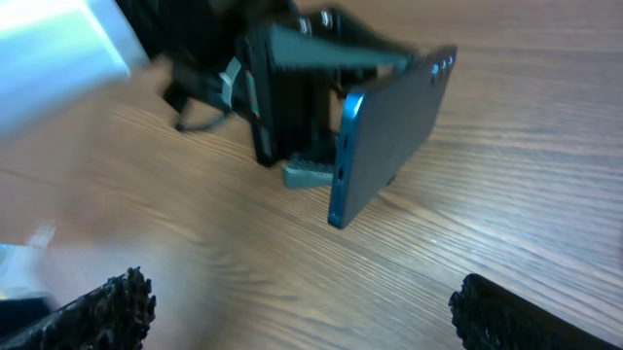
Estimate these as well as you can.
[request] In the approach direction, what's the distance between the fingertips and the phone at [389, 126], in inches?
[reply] 3.4 in.
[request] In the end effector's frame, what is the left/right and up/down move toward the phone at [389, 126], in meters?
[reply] 0.042 m to the right, 0.025 m up.
